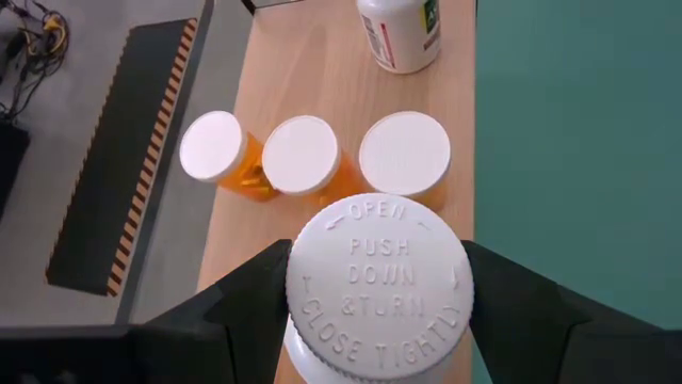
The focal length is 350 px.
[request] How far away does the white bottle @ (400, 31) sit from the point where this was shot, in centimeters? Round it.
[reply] about 22 centimeters
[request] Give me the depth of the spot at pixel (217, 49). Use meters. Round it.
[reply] about 1.82 meters
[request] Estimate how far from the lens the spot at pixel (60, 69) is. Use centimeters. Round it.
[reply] about 218 centimeters
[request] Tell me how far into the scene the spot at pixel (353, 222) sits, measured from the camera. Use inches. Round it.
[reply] about 4 inches
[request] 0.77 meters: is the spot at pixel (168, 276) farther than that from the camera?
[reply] yep
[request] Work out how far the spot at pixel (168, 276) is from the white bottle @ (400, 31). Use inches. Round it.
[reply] about 62 inches
